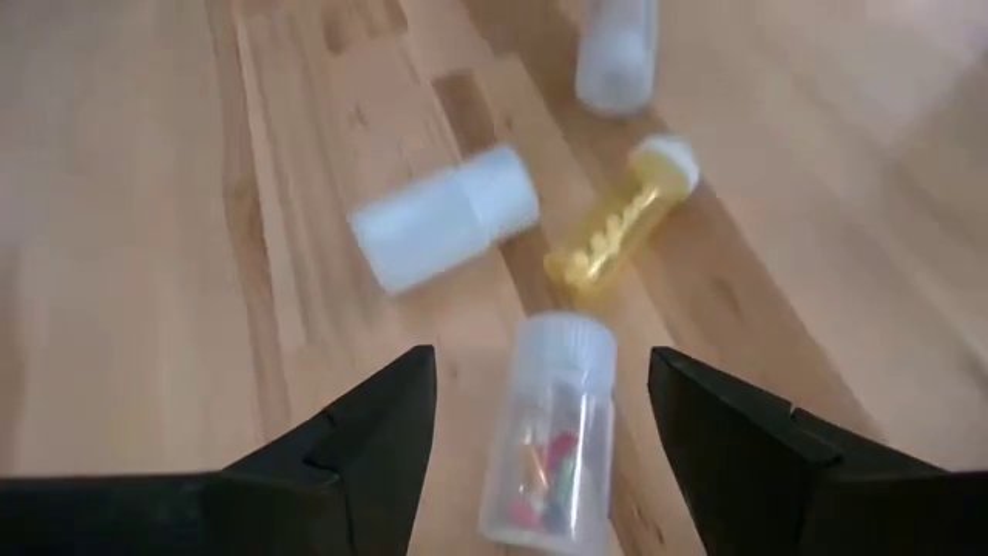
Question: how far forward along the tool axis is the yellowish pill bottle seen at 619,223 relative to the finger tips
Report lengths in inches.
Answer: 3.3 inches

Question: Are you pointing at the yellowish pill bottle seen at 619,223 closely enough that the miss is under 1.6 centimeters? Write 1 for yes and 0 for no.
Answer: 0

